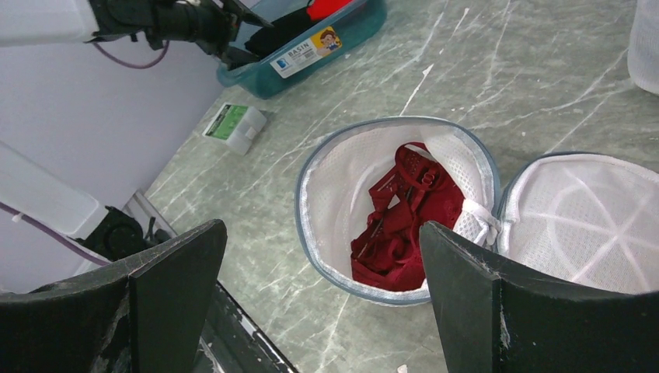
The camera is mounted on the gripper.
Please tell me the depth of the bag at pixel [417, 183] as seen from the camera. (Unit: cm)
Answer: 36.2 centimeters
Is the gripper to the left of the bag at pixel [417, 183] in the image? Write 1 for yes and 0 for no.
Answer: 1
